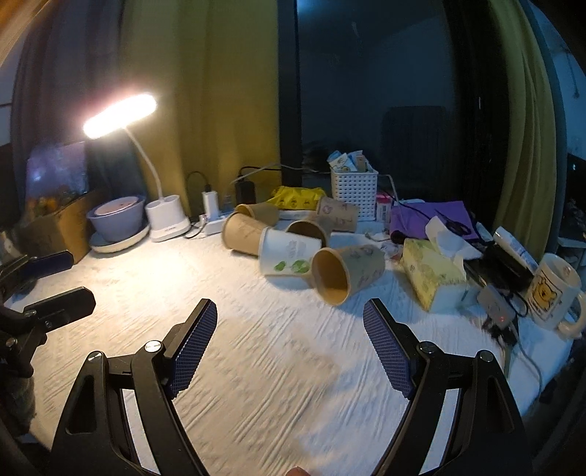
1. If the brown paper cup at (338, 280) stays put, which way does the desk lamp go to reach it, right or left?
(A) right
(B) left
A
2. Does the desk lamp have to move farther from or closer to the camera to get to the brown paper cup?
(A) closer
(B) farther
A
